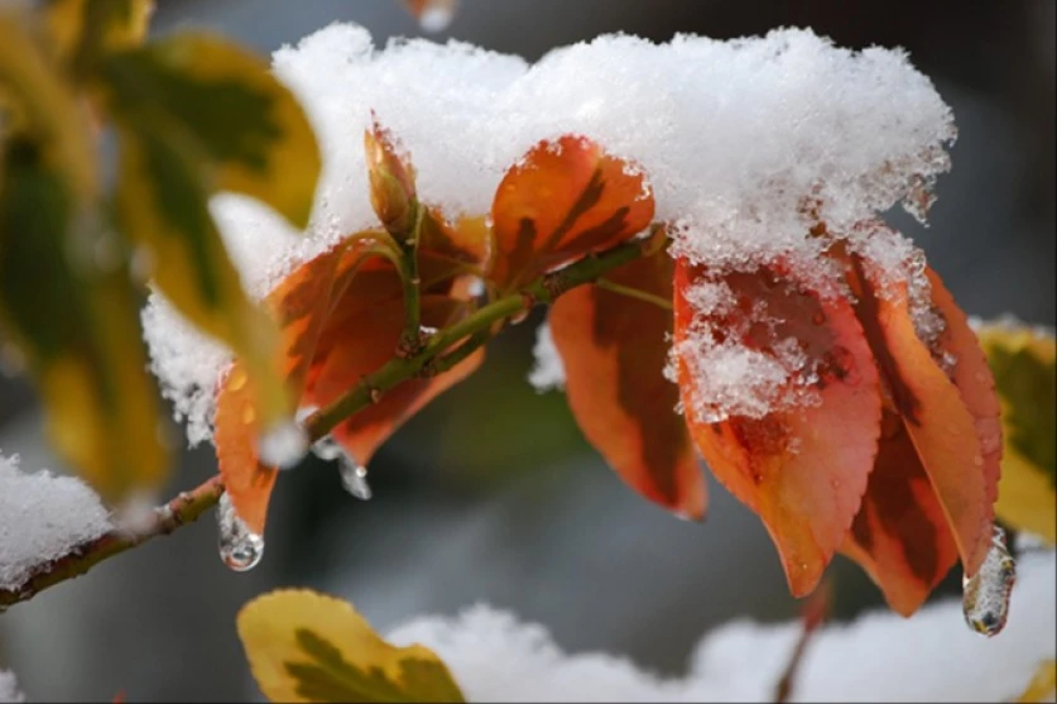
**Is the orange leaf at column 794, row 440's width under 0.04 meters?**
yes

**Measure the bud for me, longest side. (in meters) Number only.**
0.014

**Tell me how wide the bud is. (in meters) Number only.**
0.005

